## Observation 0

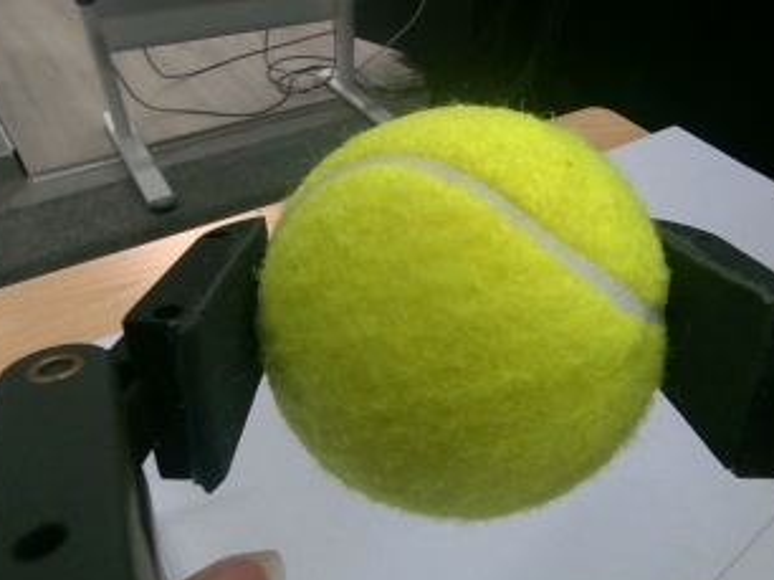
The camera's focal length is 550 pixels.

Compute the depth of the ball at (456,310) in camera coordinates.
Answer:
7.8 cm
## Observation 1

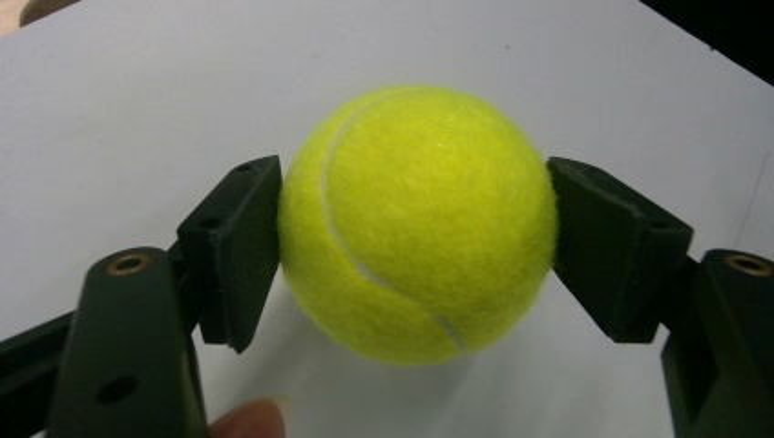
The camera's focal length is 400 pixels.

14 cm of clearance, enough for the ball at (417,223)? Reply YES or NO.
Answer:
YES
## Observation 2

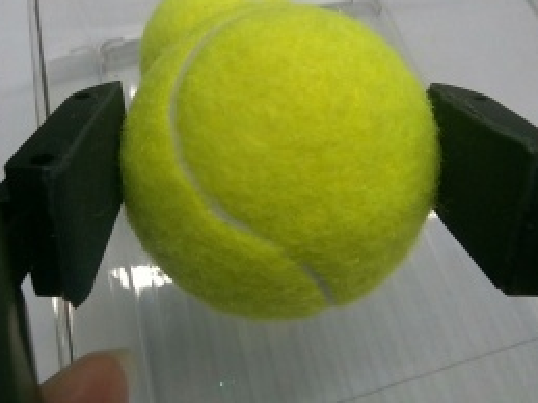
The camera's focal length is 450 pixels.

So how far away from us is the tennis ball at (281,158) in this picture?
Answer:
8.4 cm
